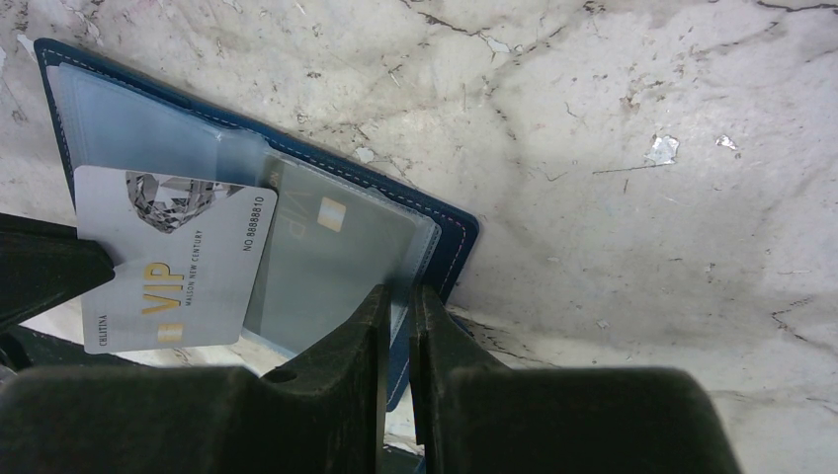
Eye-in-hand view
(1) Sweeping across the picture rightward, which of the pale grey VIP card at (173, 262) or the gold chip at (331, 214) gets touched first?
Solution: The pale grey VIP card.
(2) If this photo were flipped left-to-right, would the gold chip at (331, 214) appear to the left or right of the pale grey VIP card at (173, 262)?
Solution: Left.
